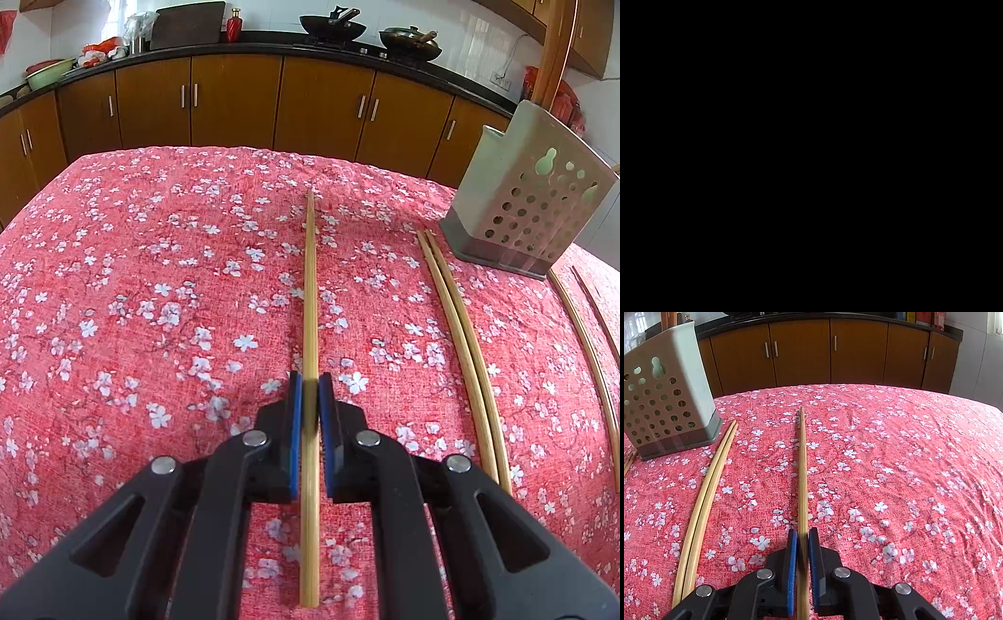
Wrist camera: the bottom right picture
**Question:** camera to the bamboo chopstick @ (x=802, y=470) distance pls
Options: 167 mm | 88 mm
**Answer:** 167 mm

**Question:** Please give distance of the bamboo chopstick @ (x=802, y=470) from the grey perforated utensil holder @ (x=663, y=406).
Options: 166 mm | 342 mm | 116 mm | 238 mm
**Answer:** 166 mm

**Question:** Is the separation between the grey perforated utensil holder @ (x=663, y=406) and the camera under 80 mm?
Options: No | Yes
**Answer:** No

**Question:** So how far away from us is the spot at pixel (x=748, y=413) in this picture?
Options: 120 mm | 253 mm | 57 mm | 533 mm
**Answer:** 253 mm

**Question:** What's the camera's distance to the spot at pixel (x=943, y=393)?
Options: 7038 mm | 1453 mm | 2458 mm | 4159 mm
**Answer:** 1453 mm

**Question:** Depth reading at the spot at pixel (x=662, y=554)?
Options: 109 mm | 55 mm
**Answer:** 109 mm

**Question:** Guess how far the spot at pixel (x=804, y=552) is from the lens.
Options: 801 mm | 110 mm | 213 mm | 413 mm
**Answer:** 110 mm

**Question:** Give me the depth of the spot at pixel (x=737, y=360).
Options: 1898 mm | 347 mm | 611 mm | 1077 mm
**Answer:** 1077 mm

